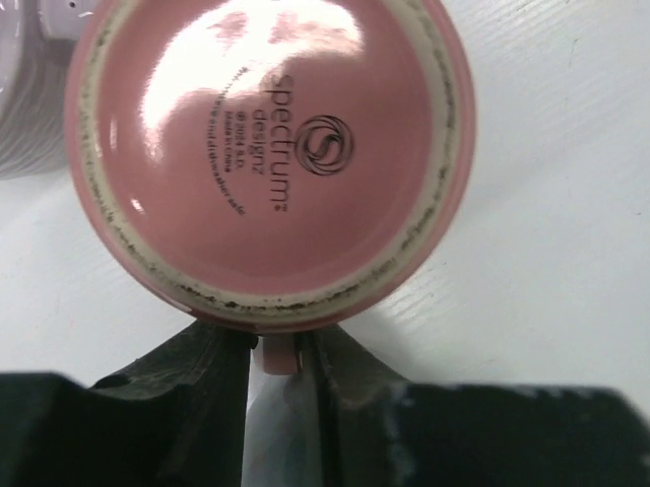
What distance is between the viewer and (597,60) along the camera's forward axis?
20.2 centimetres

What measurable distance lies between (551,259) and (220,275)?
0.180 meters

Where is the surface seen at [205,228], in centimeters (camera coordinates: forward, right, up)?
(8.8, -2.4, 0.3)

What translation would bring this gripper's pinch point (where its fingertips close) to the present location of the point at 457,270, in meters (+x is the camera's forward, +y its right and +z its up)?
(0.065, 0.079, 0.005)

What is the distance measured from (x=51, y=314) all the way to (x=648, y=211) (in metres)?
0.288

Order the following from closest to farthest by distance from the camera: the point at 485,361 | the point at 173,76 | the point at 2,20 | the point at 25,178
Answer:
the point at 173,76 < the point at 2,20 < the point at 25,178 < the point at 485,361

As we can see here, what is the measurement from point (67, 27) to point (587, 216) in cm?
22.2

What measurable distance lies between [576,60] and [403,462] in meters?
0.222

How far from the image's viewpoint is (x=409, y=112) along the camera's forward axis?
87 millimetres

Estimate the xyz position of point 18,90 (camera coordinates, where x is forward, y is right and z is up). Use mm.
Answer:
(117, -87, 43)

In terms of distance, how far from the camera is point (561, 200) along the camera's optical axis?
0.212 metres

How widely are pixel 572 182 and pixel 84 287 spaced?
0.769 ft

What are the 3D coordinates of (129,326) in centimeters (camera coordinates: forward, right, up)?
(20.8, -9.6, -4.1)

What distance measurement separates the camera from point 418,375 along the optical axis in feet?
0.727

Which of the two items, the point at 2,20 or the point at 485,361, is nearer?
the point at 2,20

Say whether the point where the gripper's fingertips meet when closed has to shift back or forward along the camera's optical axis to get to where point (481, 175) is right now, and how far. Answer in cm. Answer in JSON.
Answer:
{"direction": "forward", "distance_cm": 5.9}

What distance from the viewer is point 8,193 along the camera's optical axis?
0.635 feet

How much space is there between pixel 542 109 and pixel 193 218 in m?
0.178

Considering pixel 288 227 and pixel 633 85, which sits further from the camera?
pixel 633 85

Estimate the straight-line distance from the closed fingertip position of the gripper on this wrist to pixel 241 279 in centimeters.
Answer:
5.9

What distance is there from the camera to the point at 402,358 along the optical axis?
0.720 ft

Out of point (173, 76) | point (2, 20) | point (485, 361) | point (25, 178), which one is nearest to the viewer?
point (173, 76)

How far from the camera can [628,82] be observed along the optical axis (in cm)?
20.5

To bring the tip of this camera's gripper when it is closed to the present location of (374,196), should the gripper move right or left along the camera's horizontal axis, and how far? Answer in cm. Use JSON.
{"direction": "right", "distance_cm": 2.7}

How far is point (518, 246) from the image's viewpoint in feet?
0.702

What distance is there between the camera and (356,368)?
8.2 cm

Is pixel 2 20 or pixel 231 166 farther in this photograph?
pixel 2 20
